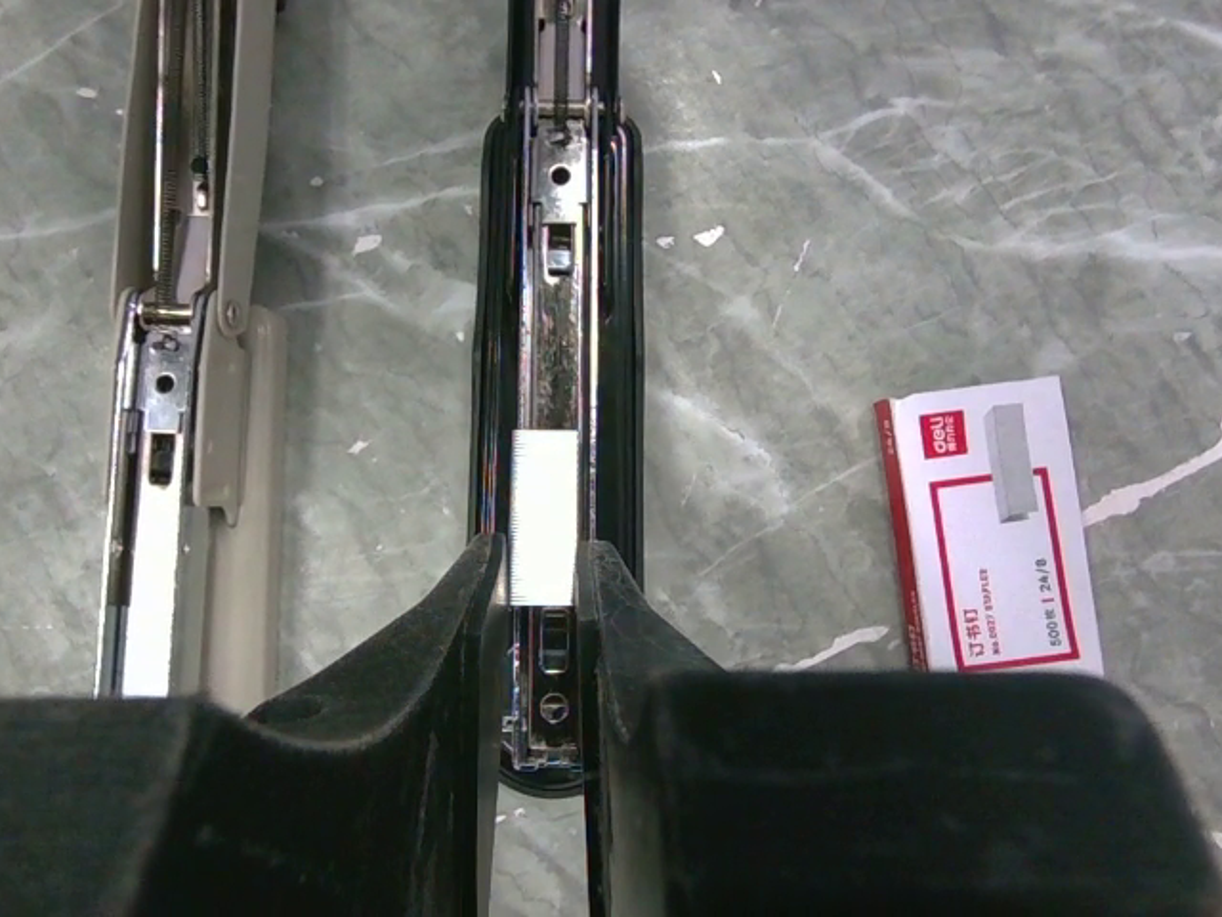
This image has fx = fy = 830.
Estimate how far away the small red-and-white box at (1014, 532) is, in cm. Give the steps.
Actual size ≈ 4.0 cm
Opposite edges: (895, 549), (1080, 524)
Apparent size = √((1080 − 895)² + (549 − 524)²) = 187 px
Depth = focal length × actual size ÷ apparent size = 830 × 4.0 ÷ 187 = 17.8 cm
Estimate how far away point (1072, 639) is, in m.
0.18
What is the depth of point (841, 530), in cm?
19.5
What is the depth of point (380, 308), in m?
0.20
